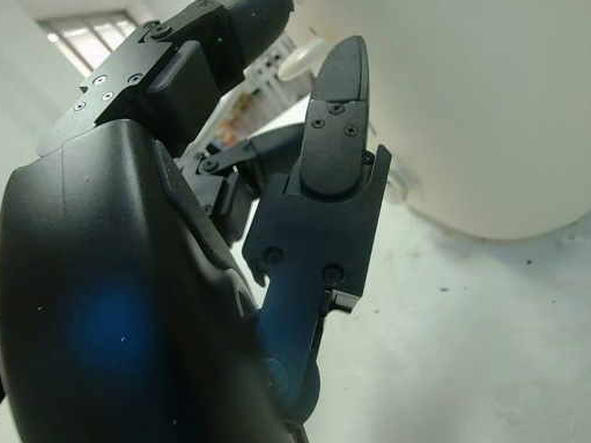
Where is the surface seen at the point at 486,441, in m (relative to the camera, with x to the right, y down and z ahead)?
(0.064, 0.074, 0.124)

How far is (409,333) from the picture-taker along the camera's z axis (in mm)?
171

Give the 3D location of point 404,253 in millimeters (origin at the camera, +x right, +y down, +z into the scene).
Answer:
(64, 19, 211)

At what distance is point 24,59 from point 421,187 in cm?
297.0

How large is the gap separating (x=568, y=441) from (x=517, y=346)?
0.113 ft

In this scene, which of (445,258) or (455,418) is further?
(445,258)

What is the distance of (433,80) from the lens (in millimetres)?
135

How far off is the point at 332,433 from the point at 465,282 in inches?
3.66

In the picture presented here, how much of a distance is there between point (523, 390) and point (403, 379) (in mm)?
44

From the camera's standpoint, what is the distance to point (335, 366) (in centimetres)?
18.3

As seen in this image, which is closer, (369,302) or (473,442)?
(473,442)

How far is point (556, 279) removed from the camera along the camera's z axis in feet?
0.49

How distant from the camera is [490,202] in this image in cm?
16.0

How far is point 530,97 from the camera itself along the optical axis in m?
0.13

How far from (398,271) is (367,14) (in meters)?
0.13

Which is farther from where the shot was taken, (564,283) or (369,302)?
(369,302)

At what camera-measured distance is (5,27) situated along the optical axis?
80.96 inches

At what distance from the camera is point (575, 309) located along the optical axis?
0.450 feet

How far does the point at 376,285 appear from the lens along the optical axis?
8.11 inches

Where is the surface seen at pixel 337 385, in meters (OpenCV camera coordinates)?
(0.020, 0.081, 0.174)

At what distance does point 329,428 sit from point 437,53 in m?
0.16
